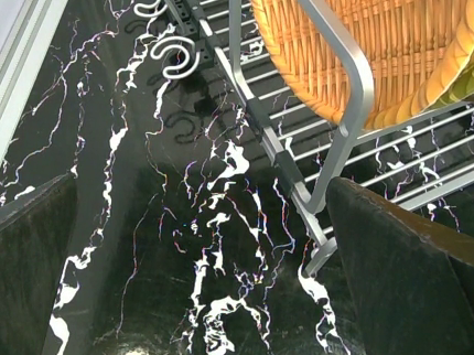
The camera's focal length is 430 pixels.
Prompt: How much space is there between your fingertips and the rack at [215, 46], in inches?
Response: 11.5 inches.

